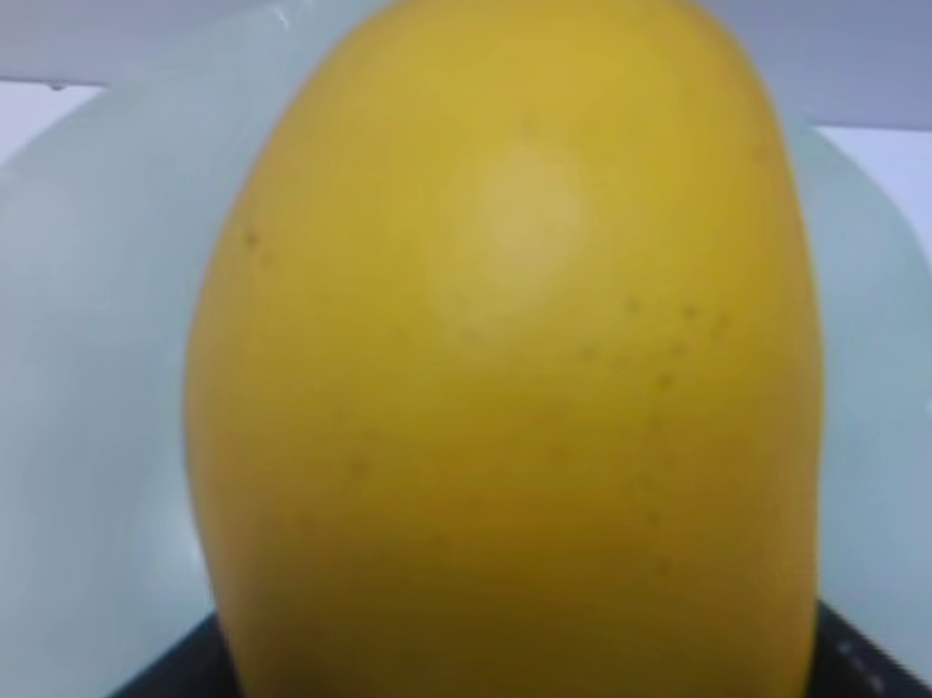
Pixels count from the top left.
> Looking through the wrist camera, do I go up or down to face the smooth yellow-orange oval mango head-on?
up
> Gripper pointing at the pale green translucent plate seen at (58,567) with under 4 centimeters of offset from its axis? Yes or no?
no
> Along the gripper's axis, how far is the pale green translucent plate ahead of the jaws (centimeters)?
5 centimeters
